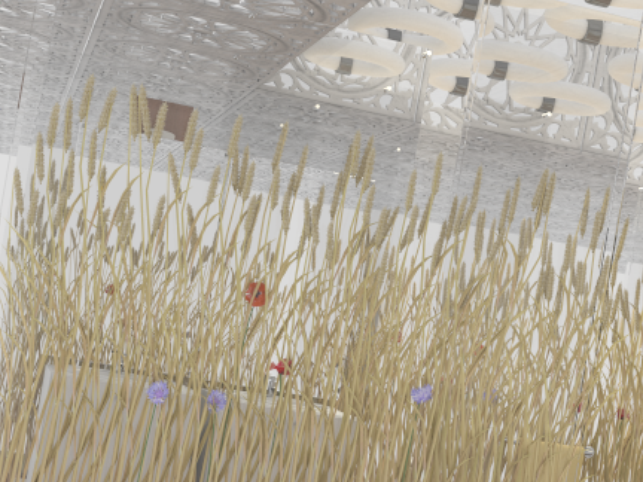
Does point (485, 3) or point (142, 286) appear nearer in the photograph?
point (142, 286)

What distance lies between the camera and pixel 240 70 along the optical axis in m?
3.75

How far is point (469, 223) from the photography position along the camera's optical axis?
12.8ft

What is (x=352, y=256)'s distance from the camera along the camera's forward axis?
3.81 m

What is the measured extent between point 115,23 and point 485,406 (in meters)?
1.53

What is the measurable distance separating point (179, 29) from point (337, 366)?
1048 mm

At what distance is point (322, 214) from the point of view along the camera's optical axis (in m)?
3.80

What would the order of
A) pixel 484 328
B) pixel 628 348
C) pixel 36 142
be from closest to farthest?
pixel 36 142, pixel 484 328, pixel 628 348

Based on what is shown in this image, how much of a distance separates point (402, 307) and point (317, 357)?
0.29 meters

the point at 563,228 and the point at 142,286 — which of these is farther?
the point at 563,228

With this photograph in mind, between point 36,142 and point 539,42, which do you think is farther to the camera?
point 539,42

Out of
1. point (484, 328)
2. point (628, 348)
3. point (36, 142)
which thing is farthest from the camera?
point (628, 348)

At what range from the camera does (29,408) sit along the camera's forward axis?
3579mm

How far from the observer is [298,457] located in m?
3.76

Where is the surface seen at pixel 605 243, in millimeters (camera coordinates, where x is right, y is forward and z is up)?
(861, 4007, -8)

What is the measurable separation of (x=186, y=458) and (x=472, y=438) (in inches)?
33.6

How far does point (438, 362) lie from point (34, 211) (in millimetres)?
1230

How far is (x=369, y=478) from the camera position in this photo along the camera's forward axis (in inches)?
150

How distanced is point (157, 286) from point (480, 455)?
3.55 ft

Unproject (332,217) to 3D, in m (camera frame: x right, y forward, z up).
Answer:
(0.03, 3.80, 0.06)

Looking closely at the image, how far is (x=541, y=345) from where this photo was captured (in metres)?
3.94

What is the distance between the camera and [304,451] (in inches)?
148

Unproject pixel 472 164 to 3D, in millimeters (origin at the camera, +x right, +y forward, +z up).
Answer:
(445, 3909, 224)
